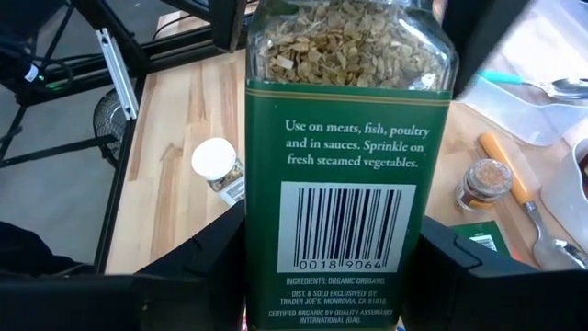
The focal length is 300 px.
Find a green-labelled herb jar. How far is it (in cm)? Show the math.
Pixel: (347, 157)
Opposite edges: (245, 165), (435, 165)
Apparent span = 435 − 245 = 190 px
True span ≈ 4.1 cm
Distance = focal length × true span / apparent span = 300 × 4.1 / 190 = 6.5 cm
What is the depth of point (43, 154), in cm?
180.4
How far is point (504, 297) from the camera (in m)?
0.053
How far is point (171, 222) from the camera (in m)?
0.403
